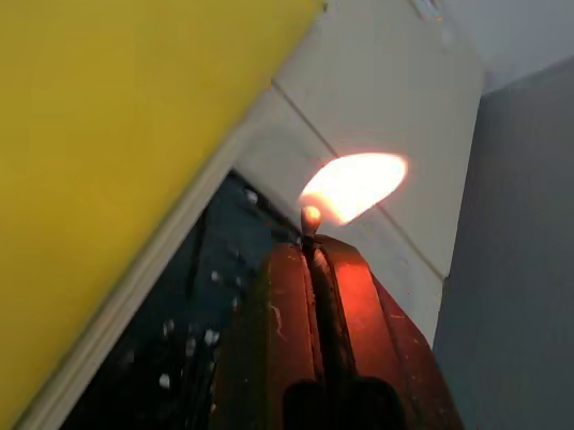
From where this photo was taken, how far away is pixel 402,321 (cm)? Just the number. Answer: 7.0
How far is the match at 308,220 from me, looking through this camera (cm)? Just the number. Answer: 9.5
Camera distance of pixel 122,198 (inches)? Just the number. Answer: 6.9
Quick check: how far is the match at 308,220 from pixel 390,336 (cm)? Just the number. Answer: 3.6
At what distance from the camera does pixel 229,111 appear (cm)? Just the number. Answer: 22.7
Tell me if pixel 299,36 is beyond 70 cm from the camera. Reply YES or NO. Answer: NO
